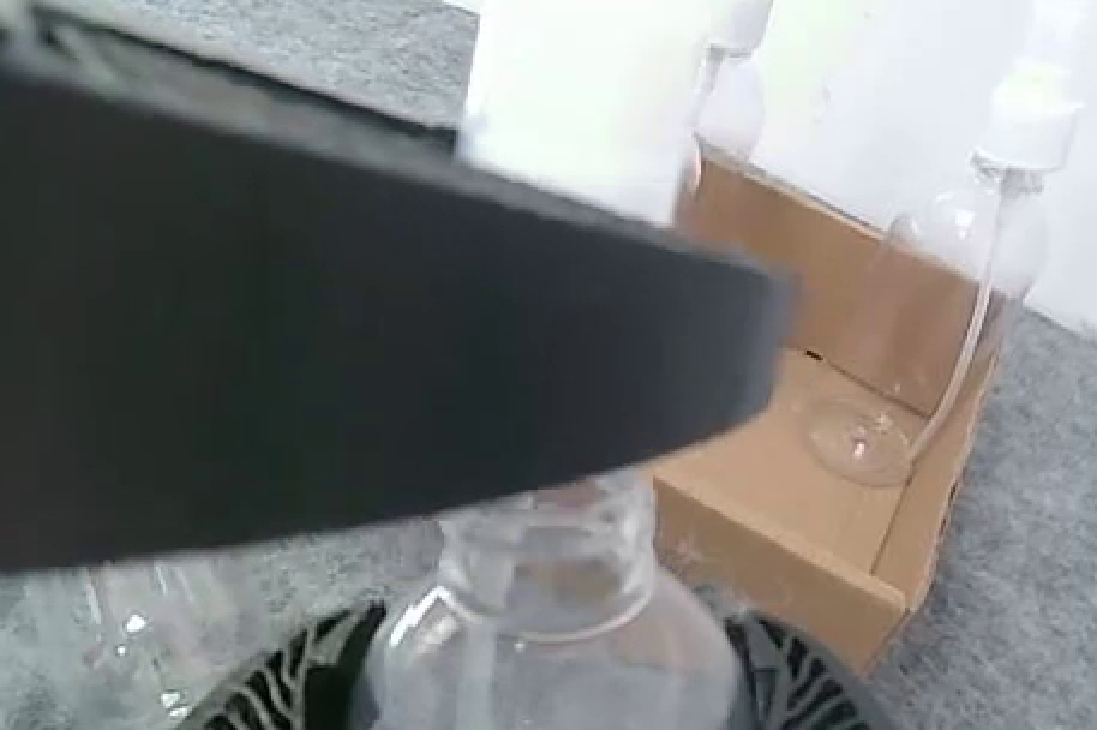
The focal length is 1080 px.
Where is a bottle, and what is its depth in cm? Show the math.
Location: (956, 267)
Edge pixels: (842, 475), (1081, 34)
Apparent size = √((1081 - 842)² + (475 - 34)²) = 502 px
Physical size ≈ 14.0 cm
Distance = focal length × physical size / apparent size = 1080 × 14.0 / 502 = 30.1 cm
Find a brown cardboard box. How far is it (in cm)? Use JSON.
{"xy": [855, 575], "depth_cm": 23.9}
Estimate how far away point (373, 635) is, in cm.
11.8
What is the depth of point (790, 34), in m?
0.463
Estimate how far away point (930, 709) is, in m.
0.284
